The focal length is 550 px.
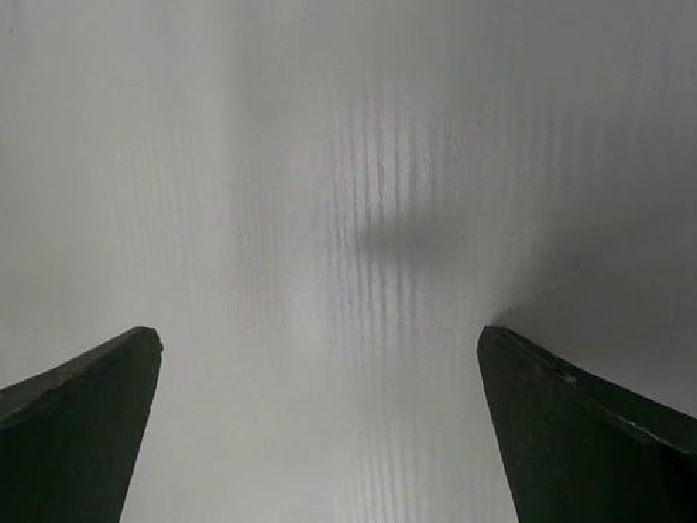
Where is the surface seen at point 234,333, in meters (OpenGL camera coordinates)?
(-0.044, -0.028, -0.211)

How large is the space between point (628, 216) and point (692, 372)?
38 mm

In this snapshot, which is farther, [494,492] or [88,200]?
[88,200]

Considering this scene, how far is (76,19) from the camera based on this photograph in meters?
0.212

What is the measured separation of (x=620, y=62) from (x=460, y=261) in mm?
60

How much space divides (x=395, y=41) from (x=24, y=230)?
234 millimetres

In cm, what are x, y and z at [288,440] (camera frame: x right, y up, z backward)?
(-2.3, -6.9, -21.2)

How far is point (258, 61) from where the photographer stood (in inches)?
6.64

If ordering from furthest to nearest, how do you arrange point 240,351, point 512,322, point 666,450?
point 240,351
point 512,322
point 666,450

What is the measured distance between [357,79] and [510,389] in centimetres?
9.0

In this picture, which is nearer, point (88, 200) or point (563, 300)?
point (563, 300)

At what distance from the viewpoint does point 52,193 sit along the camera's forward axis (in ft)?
0.844

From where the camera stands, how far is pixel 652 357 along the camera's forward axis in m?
0.130

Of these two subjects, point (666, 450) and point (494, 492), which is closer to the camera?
point (666, 450)

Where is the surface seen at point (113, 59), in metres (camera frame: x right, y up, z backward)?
(-0.090, 0.077, -0.206)

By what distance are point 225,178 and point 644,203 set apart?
12.9cm

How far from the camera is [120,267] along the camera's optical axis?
0.242 meters

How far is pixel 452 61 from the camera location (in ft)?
0.447

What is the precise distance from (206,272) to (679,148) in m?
0.158

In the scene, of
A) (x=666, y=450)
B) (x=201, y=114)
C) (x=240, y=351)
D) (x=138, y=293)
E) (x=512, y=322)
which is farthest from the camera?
(x=138, y=293)

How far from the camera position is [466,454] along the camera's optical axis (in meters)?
0.167

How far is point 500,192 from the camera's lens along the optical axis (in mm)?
139

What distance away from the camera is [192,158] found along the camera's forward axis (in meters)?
0.197
